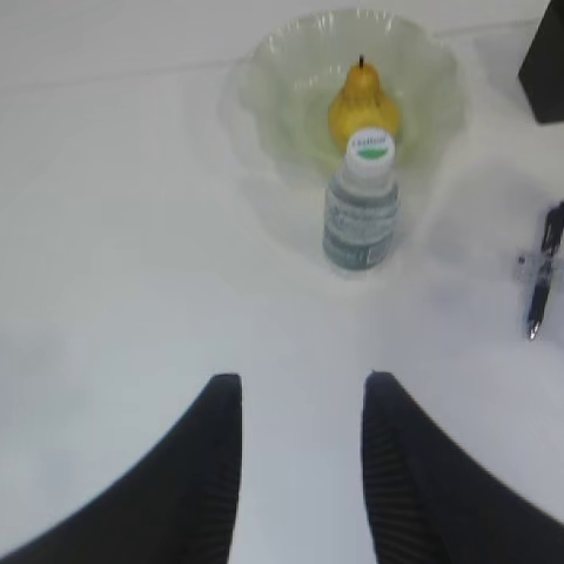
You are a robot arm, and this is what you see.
what's the side-to-side gap from the fingers to the bottle
A) left 5 cm B) right 5 cm
B
Distance the end effector must still advance to draw level with the bottle?
A) 31 cm B) 16 cm
A
